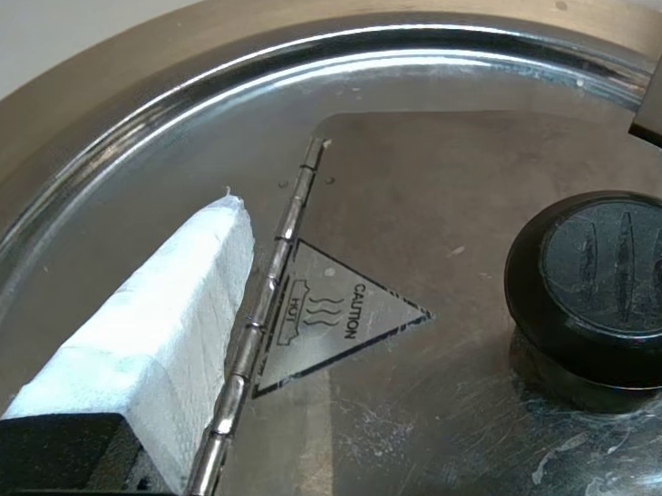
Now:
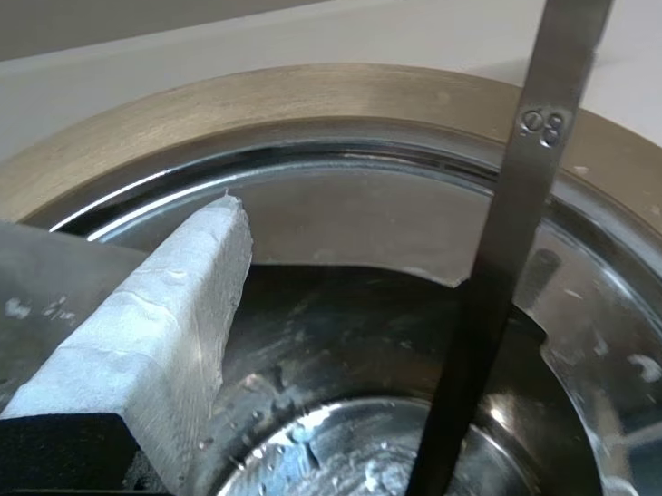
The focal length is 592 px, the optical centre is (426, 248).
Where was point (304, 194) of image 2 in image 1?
[449, 76]
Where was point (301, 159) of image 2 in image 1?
[445, 47]
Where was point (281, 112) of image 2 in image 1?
[425, 6]
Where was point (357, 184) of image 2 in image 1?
[500, 73]
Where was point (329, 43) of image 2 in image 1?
out of view
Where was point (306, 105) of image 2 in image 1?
[447, 3]
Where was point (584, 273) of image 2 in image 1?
out of view
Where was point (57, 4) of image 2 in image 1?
out of view
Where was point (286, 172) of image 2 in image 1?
[430, 57]
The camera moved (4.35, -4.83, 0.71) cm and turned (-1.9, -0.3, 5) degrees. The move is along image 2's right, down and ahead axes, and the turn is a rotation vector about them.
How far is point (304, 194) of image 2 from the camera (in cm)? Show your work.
In image 1: (449, 76)
Lens distortion: small
With the camera's turn undone = (449, 76) rotated by (1.9, 0.3, -5) degrees = (436, 53)
Shift in y = 53 - 194 = -141 px
Pixels from centre = 53 - 248 = -195 px
Depth = (focal length * move down - pixels from centre * move ahead) / shift = (592 * (-4.83) - (-195) * 0.71) / (-141) = (-2859.36 - (-138.45)) / (-141) = -2720.91 / (-141) = 19.3 cm
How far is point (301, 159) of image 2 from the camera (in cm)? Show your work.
In image 1: (445, 47)
Lens distortion: small
With the camera's turn undone = (445, 47) rotated by (1.9, 0.3, -5) degrees = (430, 24)
Shift in y = 24 - 159 = -135 px
Pixels from centre = 24 - 248 = -224 px
Depth = (focal length * move down - pixels from centre * move ahead) / shift = (592 * (-4.83) - (-224) * 0.71) / (-135) = (-2859.36 - (-159.04)) / (-135) = -2700.32 / (-135) = 20.0 cm
